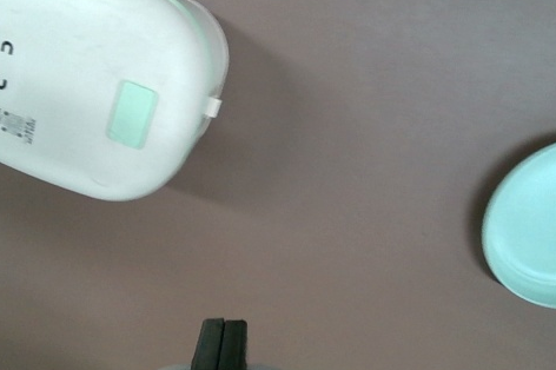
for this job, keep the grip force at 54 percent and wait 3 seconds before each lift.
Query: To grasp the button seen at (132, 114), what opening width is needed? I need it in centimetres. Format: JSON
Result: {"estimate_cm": 2.8}
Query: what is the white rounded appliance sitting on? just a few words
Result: a plain brownish surface
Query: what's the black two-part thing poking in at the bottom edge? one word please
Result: gripper
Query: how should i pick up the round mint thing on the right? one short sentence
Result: pinch it gently by its raised rim and keep it level as you lift.
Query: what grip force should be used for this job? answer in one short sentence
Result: the grip force should be kept at 54 percent.
